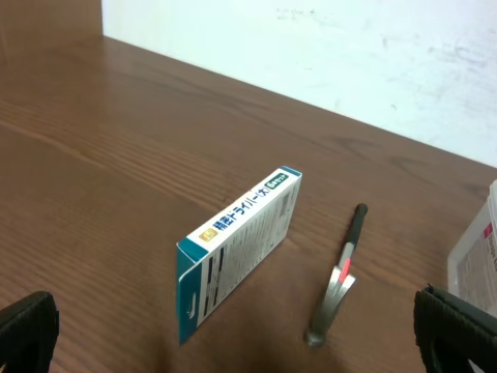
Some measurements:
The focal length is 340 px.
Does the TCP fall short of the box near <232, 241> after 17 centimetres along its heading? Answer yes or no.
No

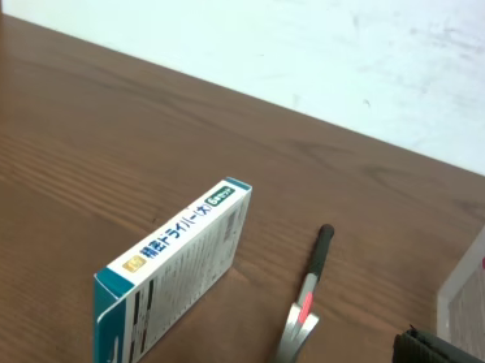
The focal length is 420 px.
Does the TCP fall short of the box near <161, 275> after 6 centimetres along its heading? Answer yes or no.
Yes

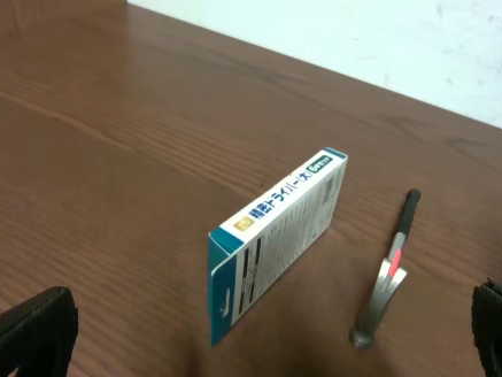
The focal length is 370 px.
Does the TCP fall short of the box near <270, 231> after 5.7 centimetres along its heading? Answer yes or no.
Yes

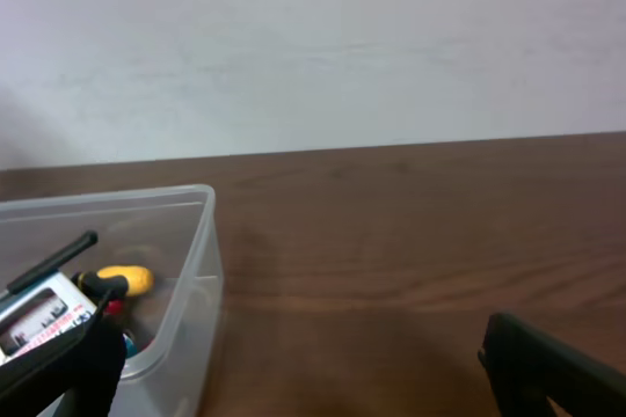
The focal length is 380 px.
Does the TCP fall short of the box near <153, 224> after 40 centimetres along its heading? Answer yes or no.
No

